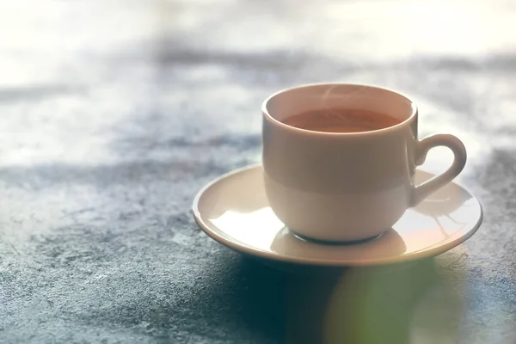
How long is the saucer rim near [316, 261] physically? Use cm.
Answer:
roughly 13.9 centimetres
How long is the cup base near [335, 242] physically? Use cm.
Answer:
roughly 4.7 centimetres
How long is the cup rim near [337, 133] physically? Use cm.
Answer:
roughly 8.1 centimetres
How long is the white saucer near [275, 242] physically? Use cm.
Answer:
roughly 15.0 centimetres
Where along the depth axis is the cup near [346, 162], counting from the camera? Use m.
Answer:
roughly 0.517 metres
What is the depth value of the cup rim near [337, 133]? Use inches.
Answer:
roughly 20.2 inches
